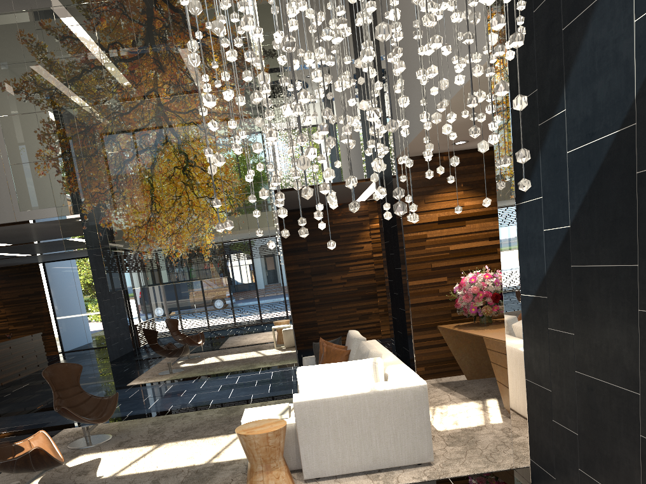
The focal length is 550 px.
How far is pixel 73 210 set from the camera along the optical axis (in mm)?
7271

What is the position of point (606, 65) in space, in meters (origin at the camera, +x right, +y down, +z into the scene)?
(1.20, -0.72, 2.55)

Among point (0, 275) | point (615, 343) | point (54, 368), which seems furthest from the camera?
point (0, 275)

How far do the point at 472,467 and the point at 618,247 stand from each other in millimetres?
2167

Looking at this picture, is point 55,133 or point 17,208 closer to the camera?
point 55,133

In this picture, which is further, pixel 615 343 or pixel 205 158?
pixel 205 158

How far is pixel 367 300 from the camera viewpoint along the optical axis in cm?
1129

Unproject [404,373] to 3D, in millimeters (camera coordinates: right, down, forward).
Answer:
(670, 1066, 4385)

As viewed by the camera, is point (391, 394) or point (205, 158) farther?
point (205, 158)

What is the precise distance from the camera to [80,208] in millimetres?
7278

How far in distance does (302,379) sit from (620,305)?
243 centimetres

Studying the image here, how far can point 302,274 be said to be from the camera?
1124 centimetres

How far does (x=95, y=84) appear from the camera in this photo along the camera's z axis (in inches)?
290

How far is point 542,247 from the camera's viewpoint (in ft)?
10.5

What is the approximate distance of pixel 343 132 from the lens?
2.17m

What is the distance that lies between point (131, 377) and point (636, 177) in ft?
24.5

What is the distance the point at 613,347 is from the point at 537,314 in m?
0.79

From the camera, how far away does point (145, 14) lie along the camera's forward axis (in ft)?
24.4

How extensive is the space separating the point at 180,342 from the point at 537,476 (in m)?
5.97

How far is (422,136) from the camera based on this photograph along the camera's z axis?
19.7ft

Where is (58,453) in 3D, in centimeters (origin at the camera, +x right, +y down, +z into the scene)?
(-231, 181, 450)

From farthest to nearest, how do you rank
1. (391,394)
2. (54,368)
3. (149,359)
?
(149,359)
(54,368)
(391,394)

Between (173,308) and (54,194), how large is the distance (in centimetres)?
215
